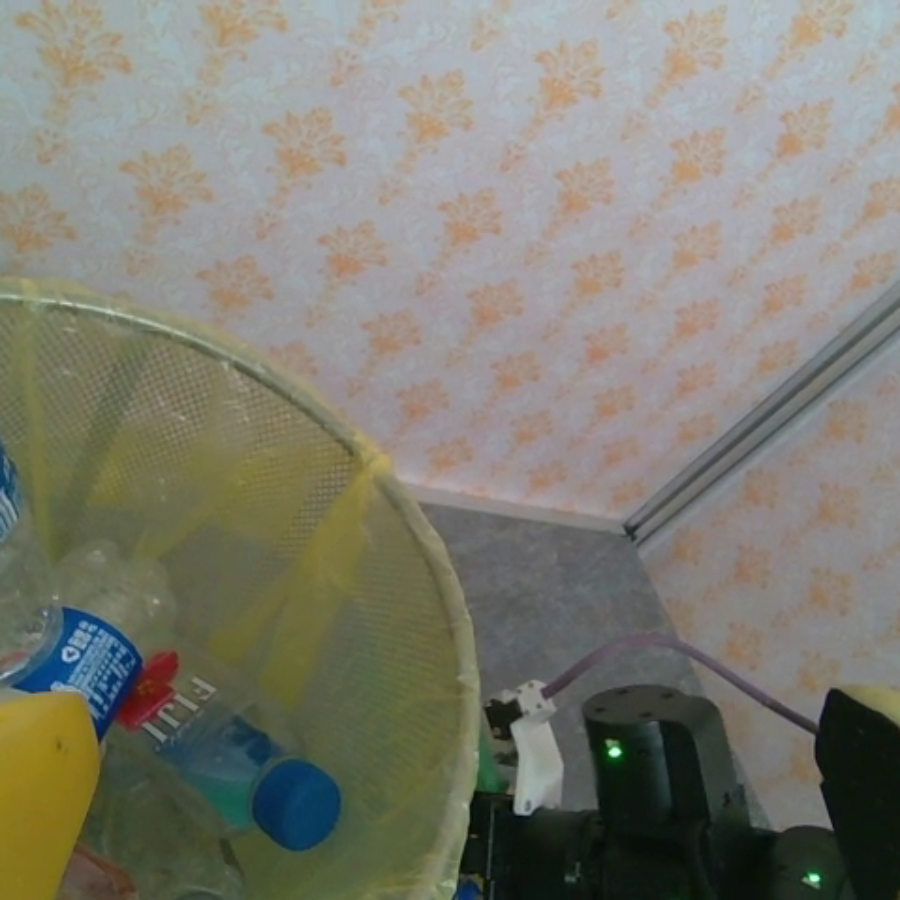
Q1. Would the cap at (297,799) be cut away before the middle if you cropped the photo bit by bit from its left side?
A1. Yes.

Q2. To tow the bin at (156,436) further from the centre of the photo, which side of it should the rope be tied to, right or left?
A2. Left.

